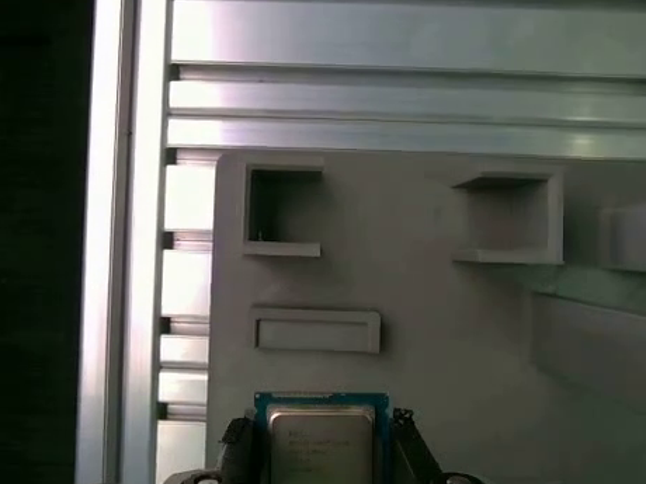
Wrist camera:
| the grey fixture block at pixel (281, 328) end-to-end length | 5.5 centimetres |
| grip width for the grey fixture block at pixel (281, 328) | 1.7 centimetres |
